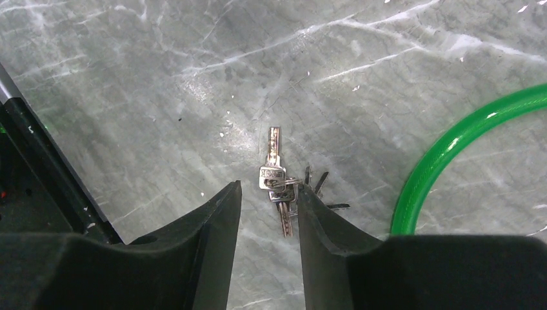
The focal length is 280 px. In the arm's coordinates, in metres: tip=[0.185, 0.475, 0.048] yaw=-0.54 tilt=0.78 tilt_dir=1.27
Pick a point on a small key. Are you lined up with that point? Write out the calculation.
Small key: at (272, 171)
Going straight down, the gripper lands at: (281, 176)
Offset right in the picture ≈ -0.007 m
Offset up in the picture ≈ 0.003 m
Picture right, in the arm's axes = (cos(yaw), sin(yaw)) = (cos(-0.54), sin(-0.54)) = (0.858, -0.514)
Picture up, in the arm's axes = (-sin(yaw), cos(yaw)) = (0.514, 0.858)
Move = offset right × picture right + offset up × picture up = -0.007 × (0.858, -0.514) + 0.003 × (0.514, 0.858) = (-0.004, 0.006) m
New position = tip + move = (0.185, 0.475) + (-0.004, 0.006) = (0.181, 0.481) m
Distance to move = √((-0.004)² + 0.006²) = 0.007 m
Lined up (within 0.02 m)? 0.007 < 0.02, so yes
